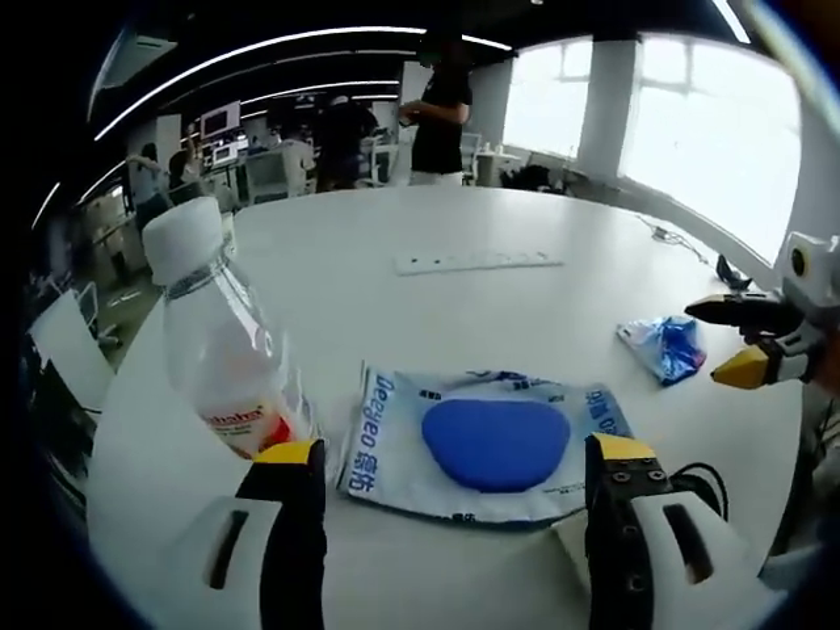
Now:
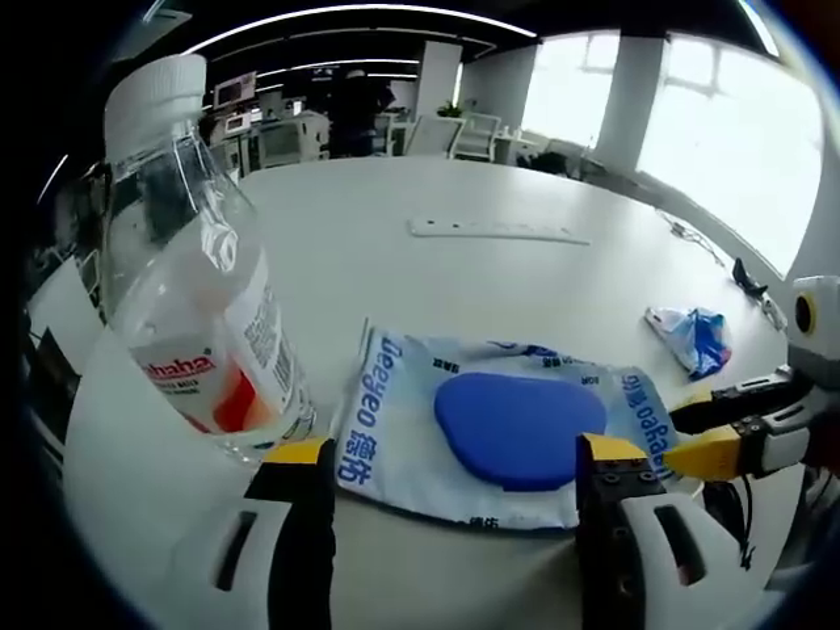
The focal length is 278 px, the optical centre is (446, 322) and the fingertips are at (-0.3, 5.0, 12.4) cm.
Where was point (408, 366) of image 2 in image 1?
[399, 398]
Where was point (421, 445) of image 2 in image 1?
[413, 460]
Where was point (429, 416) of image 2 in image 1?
[418, 437]
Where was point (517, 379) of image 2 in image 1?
[491, 403]
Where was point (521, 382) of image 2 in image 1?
[494, 405]
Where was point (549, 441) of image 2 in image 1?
[519, 451]
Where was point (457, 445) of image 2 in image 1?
[441, 458]
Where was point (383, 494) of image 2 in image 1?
[385, 499]
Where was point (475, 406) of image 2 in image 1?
[455, 427]
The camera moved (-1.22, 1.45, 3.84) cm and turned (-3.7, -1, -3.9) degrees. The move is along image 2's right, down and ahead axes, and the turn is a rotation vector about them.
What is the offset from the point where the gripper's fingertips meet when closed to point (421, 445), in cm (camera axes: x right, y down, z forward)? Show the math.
In image 1: (413, 460)
Lens distortion: too large to triangulate
Estimated depth ~ 13.9 cm
Right of the camera ~ -1.3 cm
Down from the camera ~ 6.6 cm
From the fingertips = (right, down, depth) - fingertips = (-1.3, 6.6, 13.9) - (-0.3, 5.0, 12.4) = (-1.0, 1.6, 1.5) cm
Between the fingers? maybe
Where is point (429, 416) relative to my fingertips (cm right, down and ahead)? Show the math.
In image 1: (418, 437)
Lens distortion: too large to triangulate
Estimated depth ~ 15.0 cm
Right of the camera ~ -0.9 cm
Down from the camera ~ 5.3 cm
From the fingertips = (right, down, depth) - fingertips = (-0.9, 5.3, 15.0) - (-0.3, 5.0, 12.4) = (-0.6, 0.3, 2.6) cm
Between the fingers? no
